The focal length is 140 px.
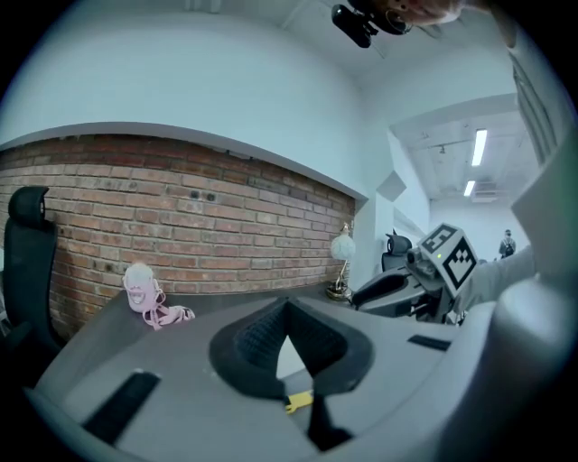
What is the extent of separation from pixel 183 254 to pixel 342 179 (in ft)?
3.103

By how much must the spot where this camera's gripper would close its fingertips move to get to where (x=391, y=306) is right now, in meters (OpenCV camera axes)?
(0.132, 0.049, 0.034)

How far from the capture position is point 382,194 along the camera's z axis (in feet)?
3.230

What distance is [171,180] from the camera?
0.455 m

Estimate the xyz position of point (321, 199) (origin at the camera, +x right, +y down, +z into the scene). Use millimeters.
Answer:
(230, -209, 893)

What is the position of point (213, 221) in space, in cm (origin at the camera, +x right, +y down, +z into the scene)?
(-32.8, -4.1, 55.9)

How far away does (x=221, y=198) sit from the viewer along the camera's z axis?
1.884 feet

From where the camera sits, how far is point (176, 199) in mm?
473

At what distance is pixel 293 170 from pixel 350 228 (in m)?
0.687

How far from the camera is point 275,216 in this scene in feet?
2.359

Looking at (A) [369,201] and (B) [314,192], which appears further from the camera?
(A) [369,201]

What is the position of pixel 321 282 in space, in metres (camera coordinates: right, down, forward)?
(0.230, 0.364, 0.900)

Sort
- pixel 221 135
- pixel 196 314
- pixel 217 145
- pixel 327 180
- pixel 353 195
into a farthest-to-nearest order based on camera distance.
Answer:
pixel 353 195, pixel 327 180, pixel 217 145, pixel 221 135, pixel 196 314

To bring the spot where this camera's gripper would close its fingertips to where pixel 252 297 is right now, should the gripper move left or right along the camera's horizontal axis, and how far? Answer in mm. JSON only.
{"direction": "left", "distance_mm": 176}

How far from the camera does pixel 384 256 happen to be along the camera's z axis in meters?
0.832

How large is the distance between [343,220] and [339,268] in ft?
1.229

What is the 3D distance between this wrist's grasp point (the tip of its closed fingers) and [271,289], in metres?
0.662

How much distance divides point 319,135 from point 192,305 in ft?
3.457

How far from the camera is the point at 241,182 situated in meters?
0.619

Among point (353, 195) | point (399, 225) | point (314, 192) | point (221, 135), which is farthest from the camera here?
point (399, 225)

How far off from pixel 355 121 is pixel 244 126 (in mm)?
1031

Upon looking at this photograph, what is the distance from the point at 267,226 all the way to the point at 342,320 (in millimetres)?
653

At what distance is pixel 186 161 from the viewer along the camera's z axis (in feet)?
1.579

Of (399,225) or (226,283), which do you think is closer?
(226,283)

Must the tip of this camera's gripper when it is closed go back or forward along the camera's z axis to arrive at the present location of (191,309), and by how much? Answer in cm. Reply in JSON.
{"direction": "forward", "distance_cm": 25.7}

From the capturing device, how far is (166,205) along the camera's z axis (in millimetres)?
452

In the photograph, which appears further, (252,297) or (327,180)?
(327,180)
